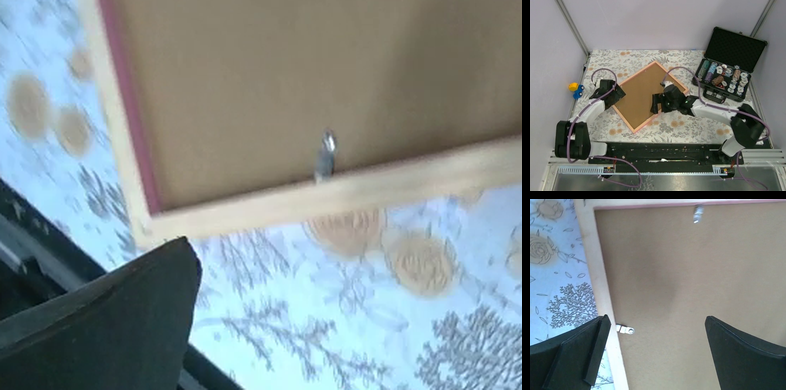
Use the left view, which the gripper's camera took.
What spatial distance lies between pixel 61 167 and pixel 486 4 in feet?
0.854

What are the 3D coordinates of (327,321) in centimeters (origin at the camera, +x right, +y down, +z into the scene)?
(3.1, 5.8, 28.1)

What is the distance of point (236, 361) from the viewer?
32.0 cm

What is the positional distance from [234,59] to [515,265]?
155 mm

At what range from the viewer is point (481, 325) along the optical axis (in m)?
0.235

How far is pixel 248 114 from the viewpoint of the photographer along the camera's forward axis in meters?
0.288

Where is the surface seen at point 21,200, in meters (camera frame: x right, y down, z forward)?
(-0.143, 0.003, 0.405)

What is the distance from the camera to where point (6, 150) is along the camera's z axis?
0.406 meters

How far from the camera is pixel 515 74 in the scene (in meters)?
0.211

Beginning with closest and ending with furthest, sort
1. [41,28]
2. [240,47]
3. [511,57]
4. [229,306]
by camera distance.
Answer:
[511,57] → [240,47] → [229,306] → [41,28]

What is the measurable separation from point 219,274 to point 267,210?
0.156ft

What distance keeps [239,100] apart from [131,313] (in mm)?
186

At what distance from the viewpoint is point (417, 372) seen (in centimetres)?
25.7

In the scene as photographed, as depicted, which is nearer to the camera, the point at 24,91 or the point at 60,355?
the point at 60,355

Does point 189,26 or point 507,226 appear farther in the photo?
point 189,26

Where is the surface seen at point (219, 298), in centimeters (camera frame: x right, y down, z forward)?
(-1.9, 5.2, 31.9)

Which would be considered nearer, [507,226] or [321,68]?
[507,226]

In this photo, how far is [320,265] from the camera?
278 mm

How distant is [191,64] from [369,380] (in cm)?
17.0

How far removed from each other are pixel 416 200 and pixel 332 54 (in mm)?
71

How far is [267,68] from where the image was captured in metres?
0.277

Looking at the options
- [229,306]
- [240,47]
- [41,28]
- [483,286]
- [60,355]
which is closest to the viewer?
[60,355]

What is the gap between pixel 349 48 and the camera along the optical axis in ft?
0.819
